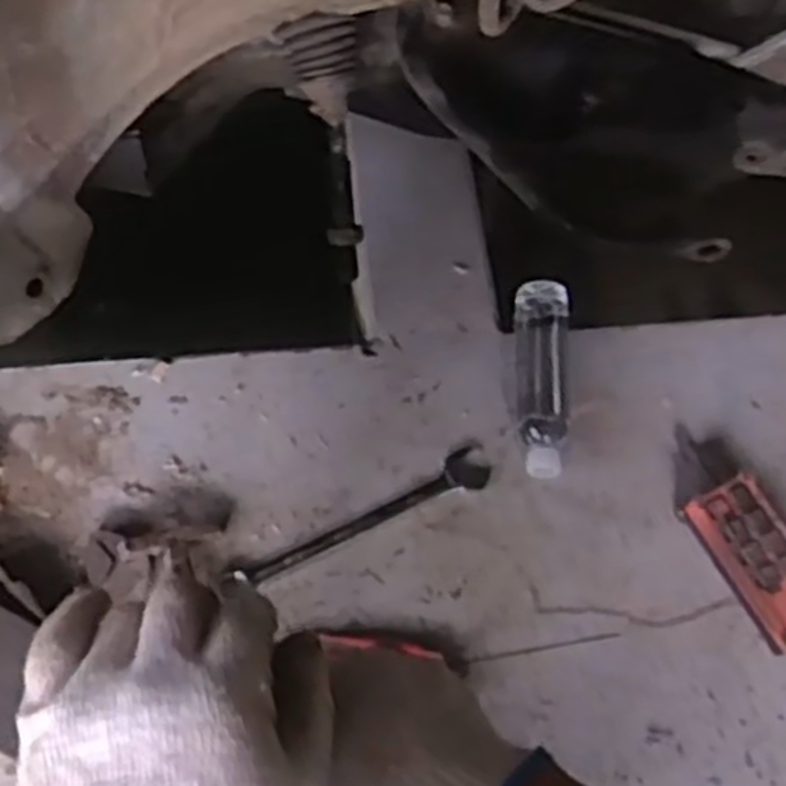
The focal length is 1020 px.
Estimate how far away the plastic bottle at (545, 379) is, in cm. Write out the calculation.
Edges: (541, 279), (541, 479)
Actual span: about 21.1 cm
Span in the image = 479 - 279 = 200 px
Depth = focal length * actual span / span in the image = 1020 * 21.1 / 200 = 107.6 cm
